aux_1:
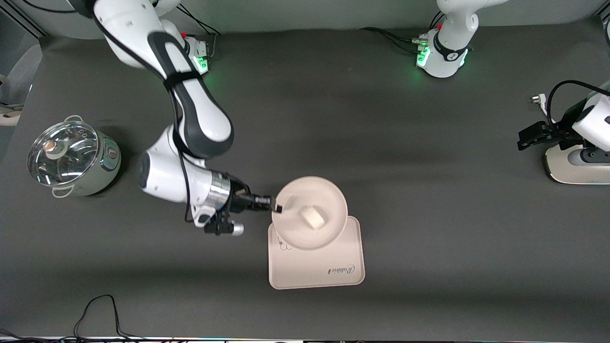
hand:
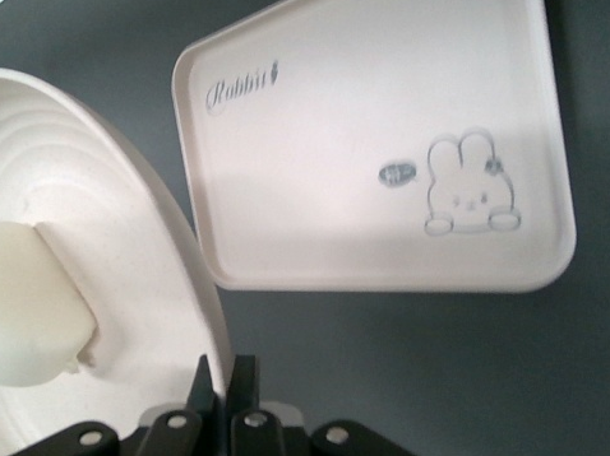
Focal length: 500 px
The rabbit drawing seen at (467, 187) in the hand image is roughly 4.7 cm across.
